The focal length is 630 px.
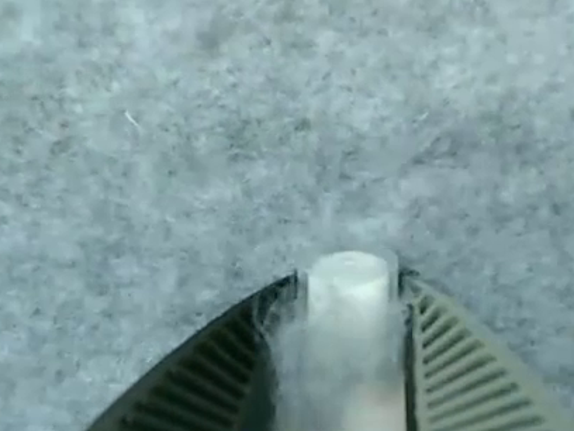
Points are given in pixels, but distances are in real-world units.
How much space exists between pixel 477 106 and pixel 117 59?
2.11 inches

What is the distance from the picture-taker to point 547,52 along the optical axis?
0.09 m

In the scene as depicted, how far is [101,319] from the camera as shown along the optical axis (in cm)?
11.7

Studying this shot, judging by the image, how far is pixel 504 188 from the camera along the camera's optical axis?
0.317ft

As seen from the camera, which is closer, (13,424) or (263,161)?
(263,161)

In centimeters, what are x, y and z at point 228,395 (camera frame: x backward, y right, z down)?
(-10.1, -0.9, 2.8)

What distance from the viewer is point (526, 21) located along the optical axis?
0.282 ft

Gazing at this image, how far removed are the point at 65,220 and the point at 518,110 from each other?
0.07m

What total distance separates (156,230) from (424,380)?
50mm

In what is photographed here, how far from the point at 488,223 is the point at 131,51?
6.1 centimetres

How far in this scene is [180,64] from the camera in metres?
0.10

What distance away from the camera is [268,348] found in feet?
0.36

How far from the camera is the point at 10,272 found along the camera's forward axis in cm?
11.5

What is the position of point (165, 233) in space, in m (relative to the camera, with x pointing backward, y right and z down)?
(-0.107, -0.020, 0.003)

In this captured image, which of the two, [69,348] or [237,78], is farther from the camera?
[69,348]

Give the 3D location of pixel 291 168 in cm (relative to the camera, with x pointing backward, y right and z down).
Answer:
(-10.0, 0.1, -0.7)

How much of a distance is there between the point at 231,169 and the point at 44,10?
35 millimetres

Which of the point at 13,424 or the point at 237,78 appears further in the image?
the point at 13,424

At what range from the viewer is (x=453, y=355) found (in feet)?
0.33

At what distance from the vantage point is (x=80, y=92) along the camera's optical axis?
9.9cm
